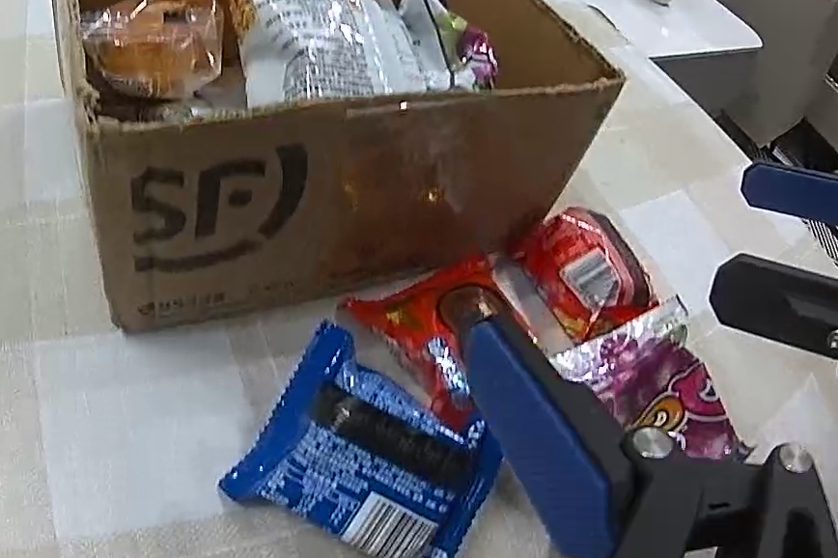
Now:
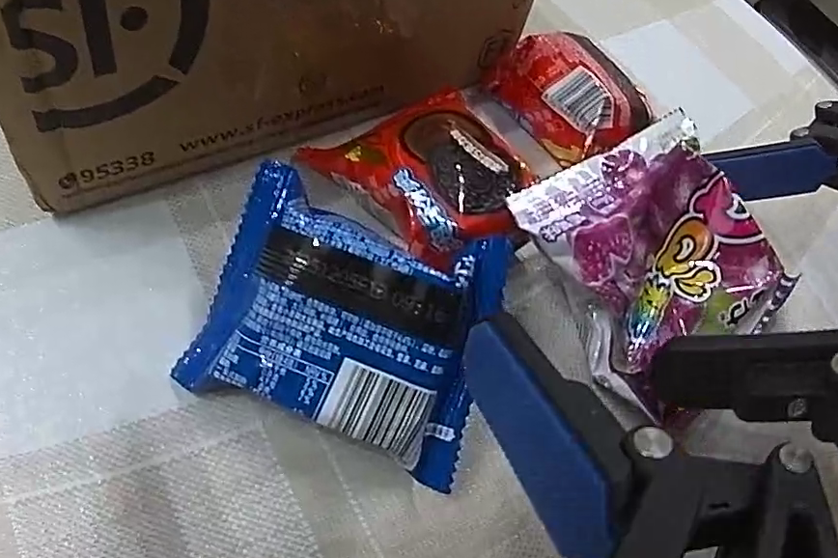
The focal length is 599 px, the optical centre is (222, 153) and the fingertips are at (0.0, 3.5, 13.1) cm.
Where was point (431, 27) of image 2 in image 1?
[477, 207]
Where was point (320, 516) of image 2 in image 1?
out of view
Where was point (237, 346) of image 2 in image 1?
[284, 473]
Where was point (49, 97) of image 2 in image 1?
[152, 247]
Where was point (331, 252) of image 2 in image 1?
[373, 410]
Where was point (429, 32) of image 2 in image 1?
[475, 211]
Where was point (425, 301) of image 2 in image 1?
[442, 456]
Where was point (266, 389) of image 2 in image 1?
[304, 510]
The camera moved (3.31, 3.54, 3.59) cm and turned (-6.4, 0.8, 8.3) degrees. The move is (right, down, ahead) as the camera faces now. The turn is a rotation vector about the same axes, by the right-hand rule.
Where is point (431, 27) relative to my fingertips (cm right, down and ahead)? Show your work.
Match in image 1: (477, 207)
Lens distortion: too large to triangulate
Depth ≈ 25.8 cm
Right of the camera ≈ 9.6 cm
Down from the camera ≈ -5.8 cm
From the fingertips = (right, down, depth) - fingertips = (9.6, -5.8, 25.8) - (0.0, 3.5, 13.1) = (9.6, -9.3, 12.7) cm
Between the fingers? no
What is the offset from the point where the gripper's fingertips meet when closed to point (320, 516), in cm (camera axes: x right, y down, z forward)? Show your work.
Match in image 1: out of view, so can't triangulate
Depth ≈ 17.0 cm
Right of the camera ≈ 3.3 cm
Down from the camera ≈ 12.1 cm
From the fingertips = (right, down, depth) - fingertips = (3.3, 12.1, 17.0) - (0.0, 3.5, 13.1) = (3.3, 8.6, 3.9) cm
Between the fingers? no
